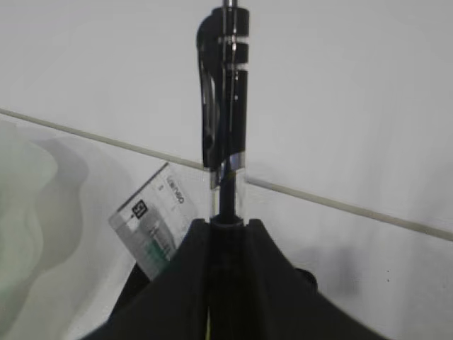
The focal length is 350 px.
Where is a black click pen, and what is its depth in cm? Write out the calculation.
Pixel: (222, 46)
Opposite edges: (202, 111), (246, 113)
Size in pixels = √((246 - 202)² + (113 - 111)²) = 44 px
Actual size ≈ 1.3 cm
Depth = focal length × actual size / size in pixels = 350 × 1.3 / 44 = 10.3 cm
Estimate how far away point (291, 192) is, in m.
0.287
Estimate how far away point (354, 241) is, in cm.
25.4
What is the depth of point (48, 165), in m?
0.265
